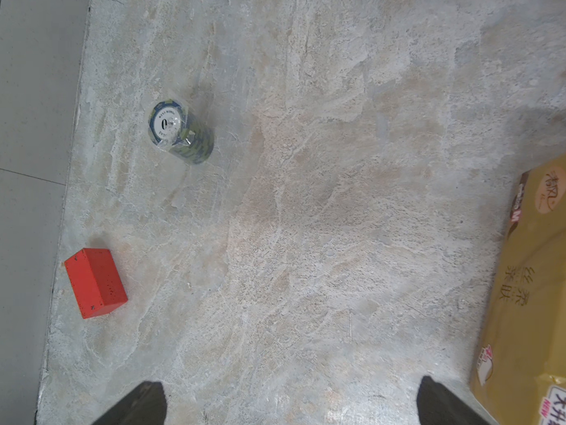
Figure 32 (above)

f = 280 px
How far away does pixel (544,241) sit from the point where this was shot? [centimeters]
Approx. 15.5 centimetres.

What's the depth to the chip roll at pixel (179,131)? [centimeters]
Approx. 23.6 centimetres.

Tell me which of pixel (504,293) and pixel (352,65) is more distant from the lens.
Pixel (352,65).

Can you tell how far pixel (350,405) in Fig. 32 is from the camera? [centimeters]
Approx. 21.3 centimetres.

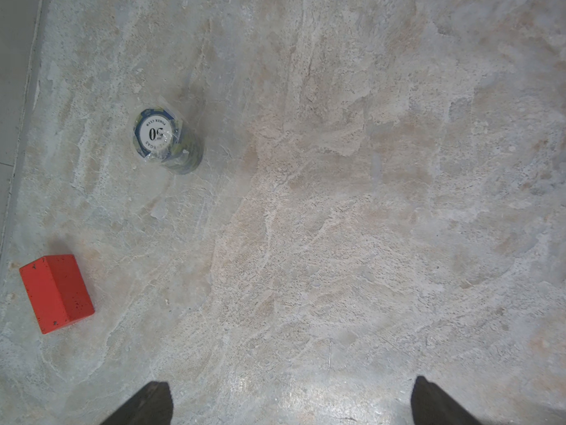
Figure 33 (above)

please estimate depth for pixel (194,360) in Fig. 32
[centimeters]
Approx. 25.4 centimetres.

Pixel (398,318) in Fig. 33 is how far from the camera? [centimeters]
Approx. 22.8 centimetres.

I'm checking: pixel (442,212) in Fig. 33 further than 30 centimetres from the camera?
No.

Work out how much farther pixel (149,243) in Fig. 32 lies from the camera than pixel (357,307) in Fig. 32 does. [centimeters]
Approx. 6.2 centimetres.

